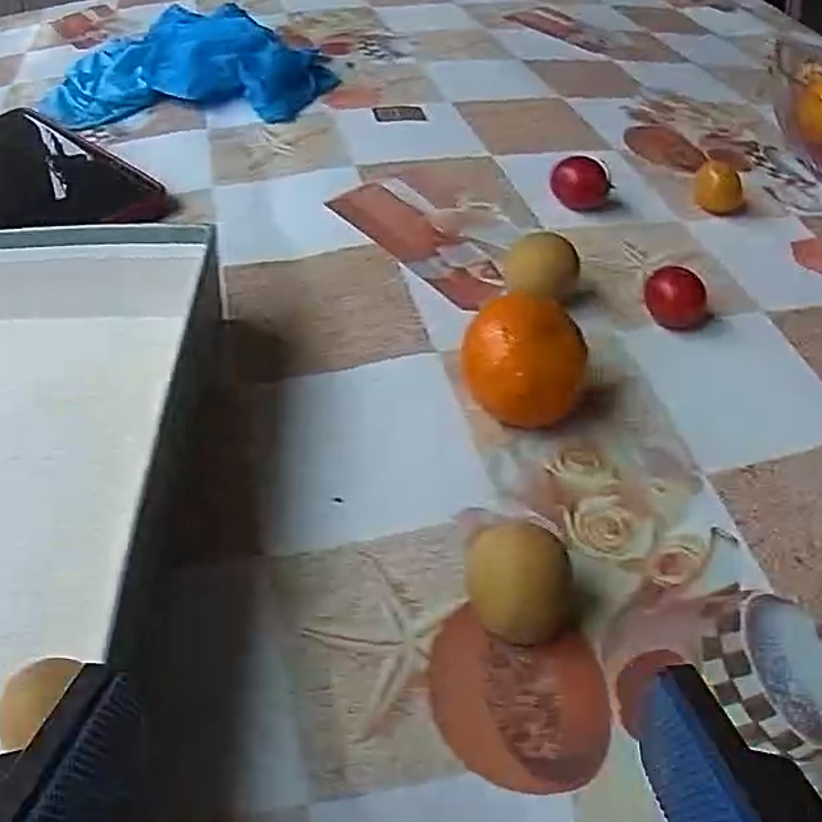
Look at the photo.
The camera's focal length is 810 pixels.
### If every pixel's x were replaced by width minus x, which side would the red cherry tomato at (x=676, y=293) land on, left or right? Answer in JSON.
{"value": "left"}

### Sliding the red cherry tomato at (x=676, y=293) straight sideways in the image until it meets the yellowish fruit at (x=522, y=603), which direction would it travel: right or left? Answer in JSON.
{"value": "left"}

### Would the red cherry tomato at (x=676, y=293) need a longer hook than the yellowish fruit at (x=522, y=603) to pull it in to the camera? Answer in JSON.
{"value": "yes"}

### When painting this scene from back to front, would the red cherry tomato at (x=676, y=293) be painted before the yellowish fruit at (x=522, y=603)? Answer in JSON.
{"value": "yes"}

